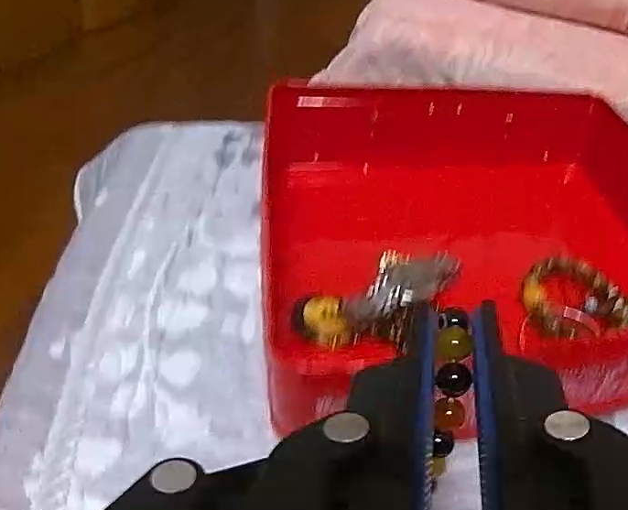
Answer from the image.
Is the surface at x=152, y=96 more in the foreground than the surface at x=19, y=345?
No
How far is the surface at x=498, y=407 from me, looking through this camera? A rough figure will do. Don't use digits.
Eight centimetres
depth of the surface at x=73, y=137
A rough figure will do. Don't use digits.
One hundred thirty centimetres
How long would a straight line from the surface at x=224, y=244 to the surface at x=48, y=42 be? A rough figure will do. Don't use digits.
One hundred fifty-six centimetres
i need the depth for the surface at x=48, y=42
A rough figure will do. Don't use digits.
One hundred fifty-three centimetres
